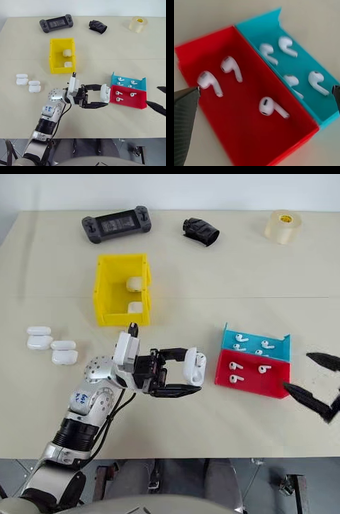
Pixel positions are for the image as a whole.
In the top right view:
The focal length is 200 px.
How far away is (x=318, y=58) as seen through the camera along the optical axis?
26.8cm

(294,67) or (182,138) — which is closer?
(182,138)

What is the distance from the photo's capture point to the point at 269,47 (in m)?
0.251

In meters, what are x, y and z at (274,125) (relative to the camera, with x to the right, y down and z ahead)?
(0.018, 0.044, 0.206)

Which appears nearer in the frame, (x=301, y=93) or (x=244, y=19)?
(x=301, y=93)

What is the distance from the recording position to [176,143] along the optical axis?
7.4 cm

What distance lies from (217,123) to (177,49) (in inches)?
3.62

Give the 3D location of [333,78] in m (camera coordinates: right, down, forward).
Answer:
(0.096, -0.006, 0.244)

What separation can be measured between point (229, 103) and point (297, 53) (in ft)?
0.374

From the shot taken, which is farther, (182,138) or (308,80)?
(308,80)

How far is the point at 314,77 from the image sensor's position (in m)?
0.235

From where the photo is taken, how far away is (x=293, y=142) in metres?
0.192

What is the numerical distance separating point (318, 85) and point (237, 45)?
111mm

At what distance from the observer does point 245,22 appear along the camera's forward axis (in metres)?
0.242

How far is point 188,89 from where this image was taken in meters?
0.097

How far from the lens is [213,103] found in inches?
8.48

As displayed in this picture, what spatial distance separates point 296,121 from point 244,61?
0.322ft
